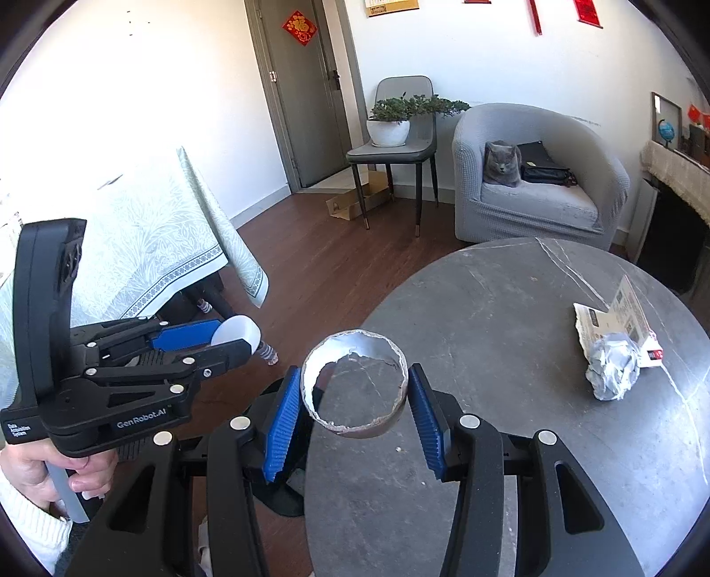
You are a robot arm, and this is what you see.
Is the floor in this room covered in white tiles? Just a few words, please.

No, it's dark reddish-brown

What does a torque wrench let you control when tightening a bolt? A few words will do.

How much torque is applied

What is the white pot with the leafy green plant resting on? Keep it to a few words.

On a grey chair

Is the door at x=305, y=88 out past 4000 mm from the camera? Write 1 for yes and 0 for no.

0

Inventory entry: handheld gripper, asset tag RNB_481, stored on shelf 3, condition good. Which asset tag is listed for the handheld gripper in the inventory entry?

The handheld gripper's asset tag is RNB_481.

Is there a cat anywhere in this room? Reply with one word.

Yes

Along the viewing direction, how far away is the round grey table at x=510, y=355 in mm? No need to be exact. Just the number.

186

